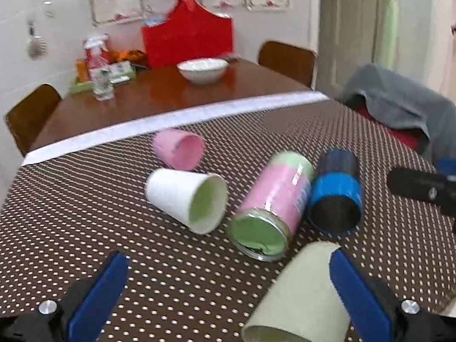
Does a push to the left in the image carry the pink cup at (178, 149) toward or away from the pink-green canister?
away from

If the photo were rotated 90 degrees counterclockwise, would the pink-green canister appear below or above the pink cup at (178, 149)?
above

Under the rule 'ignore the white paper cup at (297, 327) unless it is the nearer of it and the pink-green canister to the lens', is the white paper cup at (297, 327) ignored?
no

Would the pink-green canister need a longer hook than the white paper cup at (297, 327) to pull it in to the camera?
yes

